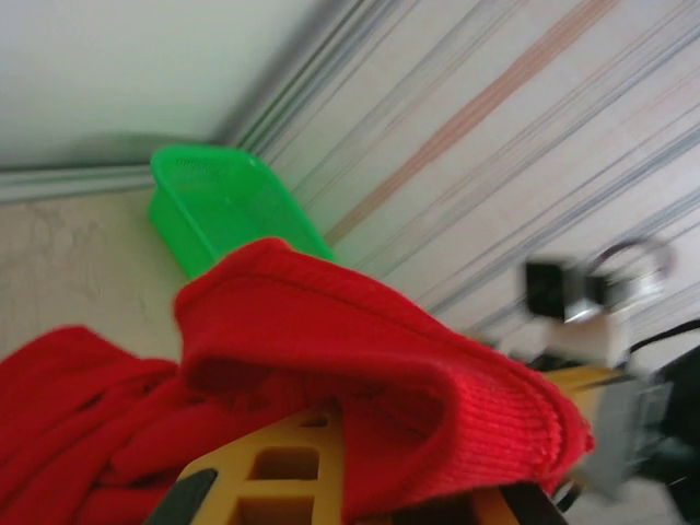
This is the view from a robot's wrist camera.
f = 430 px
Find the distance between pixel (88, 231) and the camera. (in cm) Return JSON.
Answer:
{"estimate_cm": 56.2}
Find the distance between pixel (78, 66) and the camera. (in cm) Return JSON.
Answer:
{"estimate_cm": 53.0}
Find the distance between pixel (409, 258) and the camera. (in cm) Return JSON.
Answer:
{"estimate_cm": 78.2}
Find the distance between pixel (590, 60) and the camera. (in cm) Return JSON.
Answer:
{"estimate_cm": 60.2}
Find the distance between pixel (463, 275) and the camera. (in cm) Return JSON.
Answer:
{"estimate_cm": 74.9}
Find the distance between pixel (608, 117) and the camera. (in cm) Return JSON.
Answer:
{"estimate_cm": 61.0}
